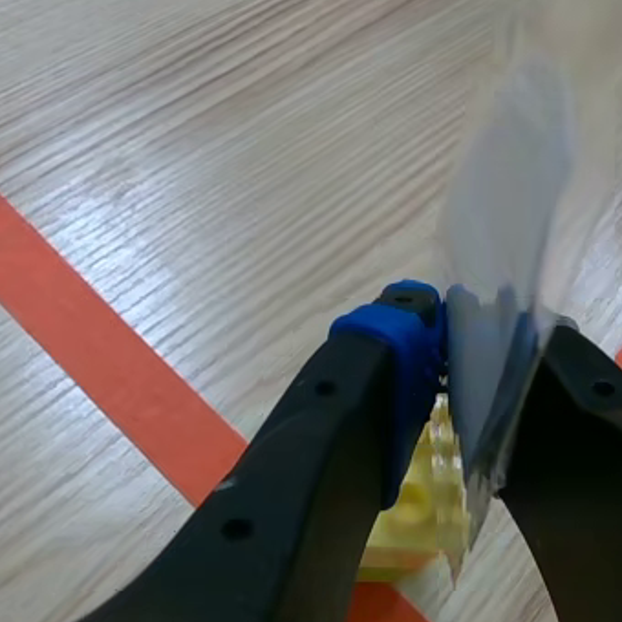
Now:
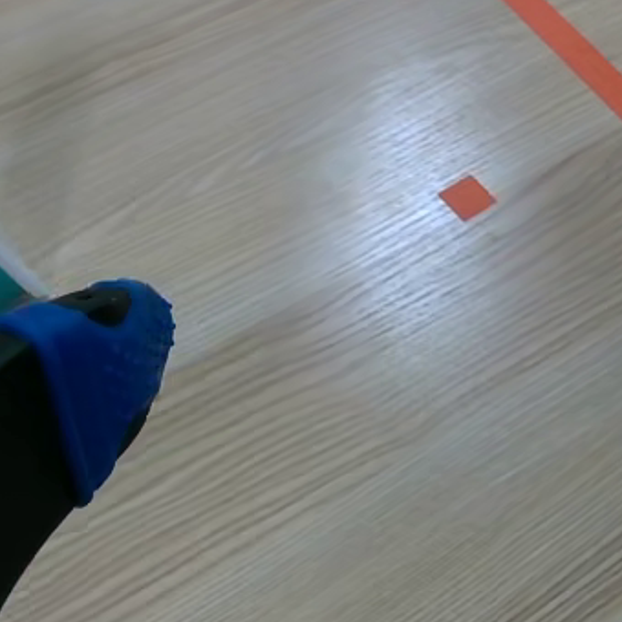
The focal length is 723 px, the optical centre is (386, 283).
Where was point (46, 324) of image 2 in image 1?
on the gripper
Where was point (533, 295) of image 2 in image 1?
out of view
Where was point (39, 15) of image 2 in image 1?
out of view
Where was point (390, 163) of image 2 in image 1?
out of view
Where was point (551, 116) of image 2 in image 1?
out of view
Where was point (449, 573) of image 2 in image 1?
out of view
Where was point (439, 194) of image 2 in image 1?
out of view
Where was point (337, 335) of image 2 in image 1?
out of view
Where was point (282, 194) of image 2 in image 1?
out of view
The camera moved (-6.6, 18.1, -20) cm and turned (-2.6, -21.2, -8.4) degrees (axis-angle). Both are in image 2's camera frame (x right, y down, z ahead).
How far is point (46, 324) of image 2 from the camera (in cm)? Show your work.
Same point in image 1: it moves with the camera, so can't triangulate
Estimated depth ≈ 8.6 cm
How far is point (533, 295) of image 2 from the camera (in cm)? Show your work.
Same point in image 1: out of view, so can't triangulate
Estimated depth ≈ 31.2 cm
